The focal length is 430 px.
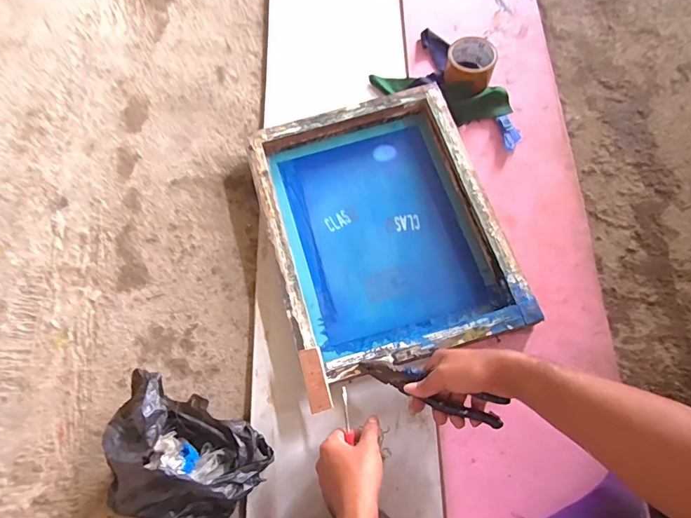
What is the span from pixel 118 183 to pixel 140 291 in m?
0.217

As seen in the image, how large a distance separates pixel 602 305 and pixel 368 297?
35.4cm

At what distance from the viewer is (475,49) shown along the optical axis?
825mm

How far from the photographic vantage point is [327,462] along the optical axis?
51.1 centimetres

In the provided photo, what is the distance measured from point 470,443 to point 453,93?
1.975 feet

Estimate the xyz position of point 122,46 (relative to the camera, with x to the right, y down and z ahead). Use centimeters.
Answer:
(-46.1, -43.3, 91.7)

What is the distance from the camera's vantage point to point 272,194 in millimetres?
722

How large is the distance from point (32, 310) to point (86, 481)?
11.71 inches

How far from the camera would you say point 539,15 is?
0.887 metres

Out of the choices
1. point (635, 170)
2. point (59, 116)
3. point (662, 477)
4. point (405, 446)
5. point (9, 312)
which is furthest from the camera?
point (59, 116)

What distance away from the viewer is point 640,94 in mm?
828

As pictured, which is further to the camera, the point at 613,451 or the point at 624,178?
the point at 624,178

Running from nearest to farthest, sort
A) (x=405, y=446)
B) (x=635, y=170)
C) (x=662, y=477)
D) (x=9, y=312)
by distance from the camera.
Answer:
(x=662, y=477) → (x=405, y=446) → (x=9, y=312) → (x=635, y=170)

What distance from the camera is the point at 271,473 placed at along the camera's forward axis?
586mm

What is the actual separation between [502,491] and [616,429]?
0.246m

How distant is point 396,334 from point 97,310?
49.0 cm

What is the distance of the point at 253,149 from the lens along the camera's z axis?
0.753 m

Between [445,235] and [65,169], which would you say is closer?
[445,235]

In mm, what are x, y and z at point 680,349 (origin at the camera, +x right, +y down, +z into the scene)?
(499, 137, 647)

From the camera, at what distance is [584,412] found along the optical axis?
0.414m

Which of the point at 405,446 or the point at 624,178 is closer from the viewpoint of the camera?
the point at 405,446

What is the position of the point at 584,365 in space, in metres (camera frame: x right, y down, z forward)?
(0.341, 0.155, 0.616)

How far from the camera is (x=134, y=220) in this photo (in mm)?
760
